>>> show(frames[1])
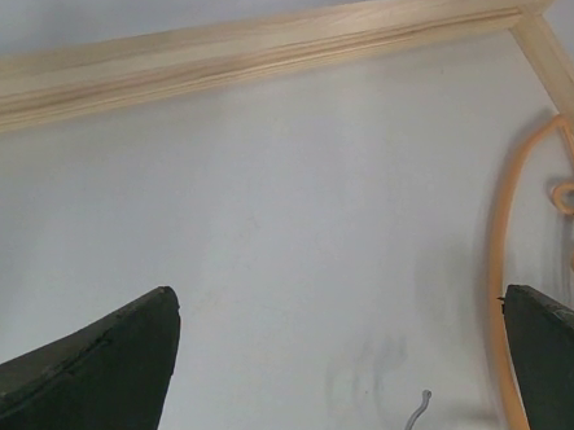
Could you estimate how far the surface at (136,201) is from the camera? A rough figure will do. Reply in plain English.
It's roughly 301 mm from the lens.
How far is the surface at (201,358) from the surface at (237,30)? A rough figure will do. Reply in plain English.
Roughly 179 mm.
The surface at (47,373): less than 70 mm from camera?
No
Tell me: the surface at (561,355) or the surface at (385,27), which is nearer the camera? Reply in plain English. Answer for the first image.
I'd say the surface at (561,355).
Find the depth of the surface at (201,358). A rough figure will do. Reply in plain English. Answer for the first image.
Looks like 277 mm.
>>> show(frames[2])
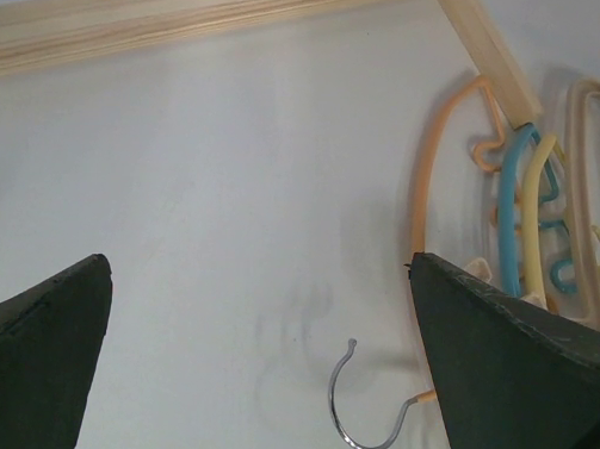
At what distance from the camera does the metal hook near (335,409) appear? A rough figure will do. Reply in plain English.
I'd say 286 mm.
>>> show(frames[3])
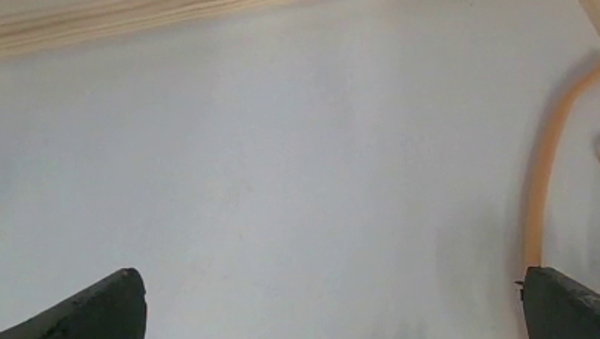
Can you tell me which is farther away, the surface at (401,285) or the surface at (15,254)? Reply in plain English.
I think the surface at (401,285).
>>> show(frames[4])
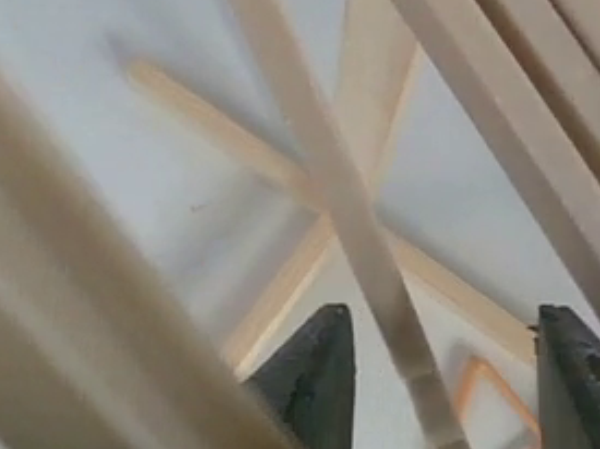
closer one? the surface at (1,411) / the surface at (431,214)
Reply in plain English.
the surface at (1,411)
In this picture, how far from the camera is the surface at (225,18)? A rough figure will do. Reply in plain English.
Estimated at 528 mm.
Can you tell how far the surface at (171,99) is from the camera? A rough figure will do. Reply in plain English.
Approximately 512 mm.
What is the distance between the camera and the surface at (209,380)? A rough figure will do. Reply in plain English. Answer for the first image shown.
About 274 mm from the camera.
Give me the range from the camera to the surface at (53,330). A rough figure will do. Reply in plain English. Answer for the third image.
106 mm.
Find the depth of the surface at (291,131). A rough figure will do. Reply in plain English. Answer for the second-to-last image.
Estimated at 321 mm.
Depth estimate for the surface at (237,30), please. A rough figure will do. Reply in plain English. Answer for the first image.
Roughly 319 mm from the viewpoint.
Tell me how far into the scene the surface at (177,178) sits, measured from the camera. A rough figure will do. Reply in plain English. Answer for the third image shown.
Roughly 296 mm from the viewpoint.
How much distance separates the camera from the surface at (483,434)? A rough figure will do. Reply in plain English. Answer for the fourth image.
I'd estimate 476 mm.
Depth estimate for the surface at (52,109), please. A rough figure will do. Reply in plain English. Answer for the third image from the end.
Around 273 mm.
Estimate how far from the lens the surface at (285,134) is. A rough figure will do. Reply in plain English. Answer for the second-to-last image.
I'd say 320 mm.
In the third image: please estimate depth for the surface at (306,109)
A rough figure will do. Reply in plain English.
329 mm from the camera.
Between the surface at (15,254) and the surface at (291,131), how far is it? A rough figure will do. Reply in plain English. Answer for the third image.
It comes to 134 mm.
